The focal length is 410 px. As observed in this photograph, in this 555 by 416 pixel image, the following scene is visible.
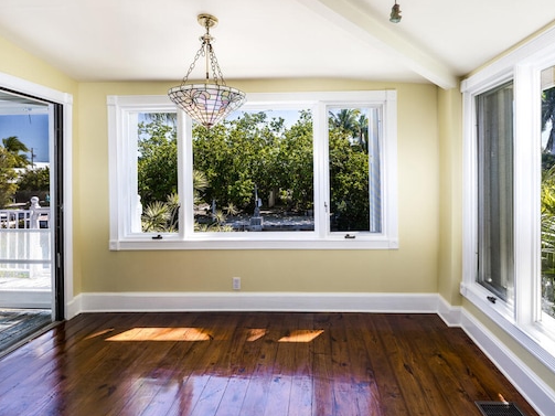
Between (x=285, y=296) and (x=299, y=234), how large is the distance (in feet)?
2.11

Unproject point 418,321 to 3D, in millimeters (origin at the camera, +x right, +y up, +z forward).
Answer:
(1326, -1068, 3813)

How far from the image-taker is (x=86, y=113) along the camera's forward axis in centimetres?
412

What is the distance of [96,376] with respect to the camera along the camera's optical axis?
9.19ft

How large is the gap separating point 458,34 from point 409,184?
1635 millimetres

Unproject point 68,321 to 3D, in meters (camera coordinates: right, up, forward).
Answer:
(-2.00, -1.09, 3.91)

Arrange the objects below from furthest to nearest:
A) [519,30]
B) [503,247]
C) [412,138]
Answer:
[412,138] → [503,247] → [519,30]

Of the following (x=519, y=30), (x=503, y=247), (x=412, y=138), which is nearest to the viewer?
(x=519, y=30)

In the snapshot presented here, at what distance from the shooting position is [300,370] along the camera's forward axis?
2.86 meters

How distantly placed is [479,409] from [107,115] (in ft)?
13.0

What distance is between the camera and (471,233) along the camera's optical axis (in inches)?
137

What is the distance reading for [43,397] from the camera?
253 cm

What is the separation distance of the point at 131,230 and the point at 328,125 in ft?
7.55

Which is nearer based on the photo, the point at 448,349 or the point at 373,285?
the point at 448,349

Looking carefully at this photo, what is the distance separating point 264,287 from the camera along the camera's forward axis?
4.15 meters

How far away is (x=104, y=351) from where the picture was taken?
322 cm

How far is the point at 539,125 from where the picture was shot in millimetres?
2557

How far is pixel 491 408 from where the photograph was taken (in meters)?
2.36

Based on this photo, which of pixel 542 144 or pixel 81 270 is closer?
pixel 542 144

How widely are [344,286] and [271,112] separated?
1924mm

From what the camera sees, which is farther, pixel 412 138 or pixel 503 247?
pixel 412 138

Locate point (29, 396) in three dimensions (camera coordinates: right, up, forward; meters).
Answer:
(-1.55, -1.18, 2.55)

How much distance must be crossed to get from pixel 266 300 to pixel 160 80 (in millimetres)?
2449
